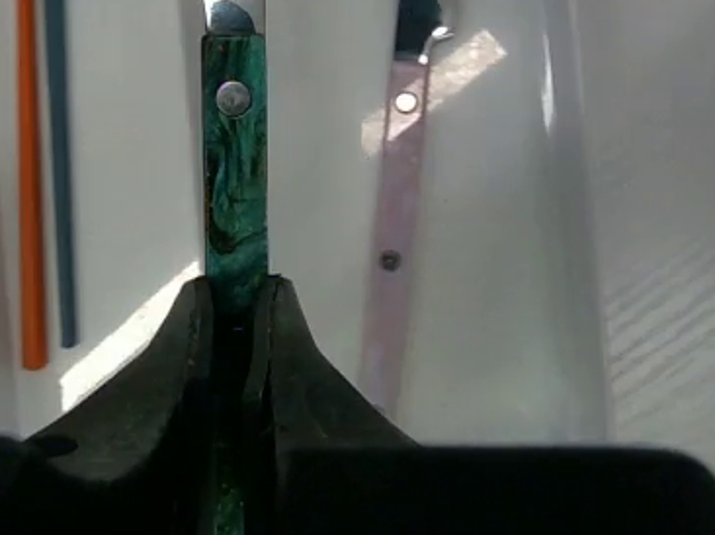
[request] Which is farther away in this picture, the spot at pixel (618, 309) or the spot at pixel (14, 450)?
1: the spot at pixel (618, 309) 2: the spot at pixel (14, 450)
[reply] 1: the spot at pixel (618, 309)
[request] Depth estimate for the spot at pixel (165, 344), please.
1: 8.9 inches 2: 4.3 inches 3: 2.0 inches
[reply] 2: 4.3 inches
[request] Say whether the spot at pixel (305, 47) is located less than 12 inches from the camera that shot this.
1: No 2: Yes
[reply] 2: Yes
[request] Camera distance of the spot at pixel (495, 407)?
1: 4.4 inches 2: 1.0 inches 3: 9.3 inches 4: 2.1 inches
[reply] 3: 9.3 inches
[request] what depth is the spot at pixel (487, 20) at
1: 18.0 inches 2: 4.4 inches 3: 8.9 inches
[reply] 3: 8.9 inches
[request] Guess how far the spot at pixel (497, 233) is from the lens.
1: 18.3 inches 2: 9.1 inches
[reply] 2: 9.1 inches
